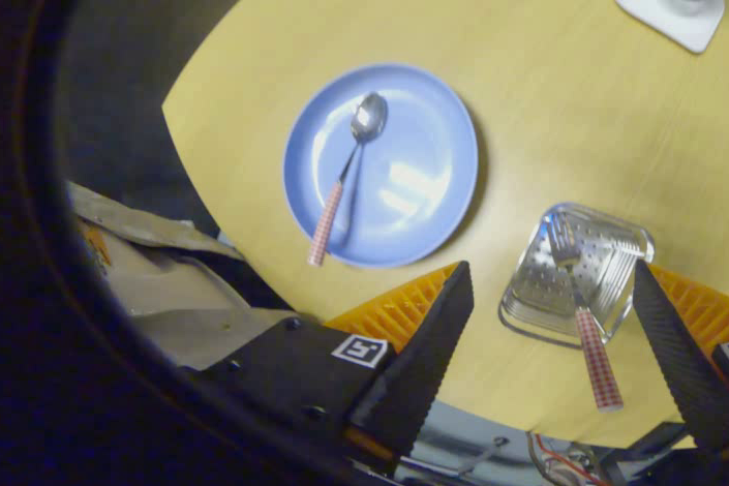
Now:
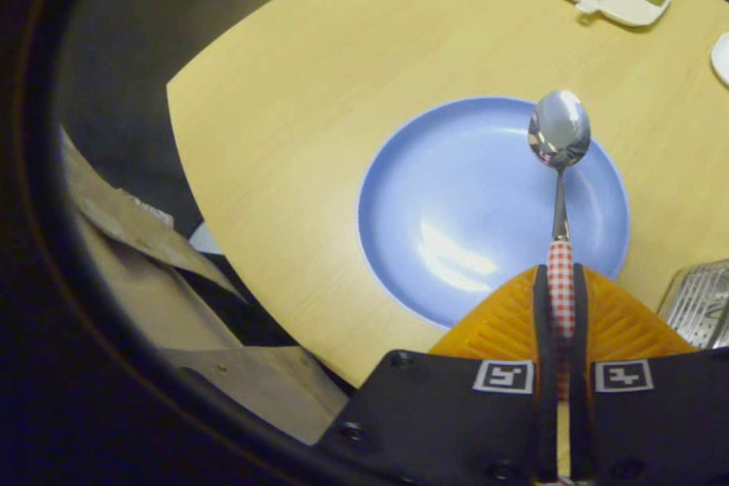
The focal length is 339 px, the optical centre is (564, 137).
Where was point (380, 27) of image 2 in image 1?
[308, 20]
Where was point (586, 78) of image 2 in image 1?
[470, 30]
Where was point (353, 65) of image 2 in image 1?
[290, 59]
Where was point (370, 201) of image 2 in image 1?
[301, 167]
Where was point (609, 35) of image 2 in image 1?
out of view
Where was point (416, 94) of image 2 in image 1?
[332, 74]
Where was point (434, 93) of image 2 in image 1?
[345, 70]
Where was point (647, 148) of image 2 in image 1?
[523, 91]
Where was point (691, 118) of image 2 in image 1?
[577, 55]
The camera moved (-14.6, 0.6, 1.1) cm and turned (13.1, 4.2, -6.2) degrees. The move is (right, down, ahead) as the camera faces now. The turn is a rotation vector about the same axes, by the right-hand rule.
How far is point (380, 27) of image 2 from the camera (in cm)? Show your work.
In image 1: (308, 20)
Lens distortion: too large to triangulate
Estimated depth: about 35.5 cm
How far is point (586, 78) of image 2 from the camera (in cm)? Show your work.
In image 1: (470, 30)
Lens distortion: too large to triangulate
Estimated depth: about 36.2 cm
